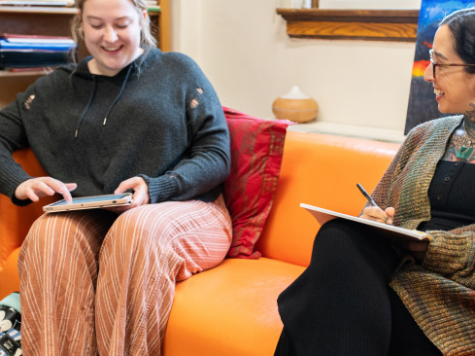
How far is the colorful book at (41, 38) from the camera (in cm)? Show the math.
Edges: (0, 37), (74, 41)
Real size: about 31.8 cm
Size in pixels = sqrt((74 - 0)^2 + (41 - 37)^2) = 74 px
Focal length: about 680 px
Distance from the camera = focal length * real size / size in pixels = 680 * 31.8 / 74 = 292.2 cm
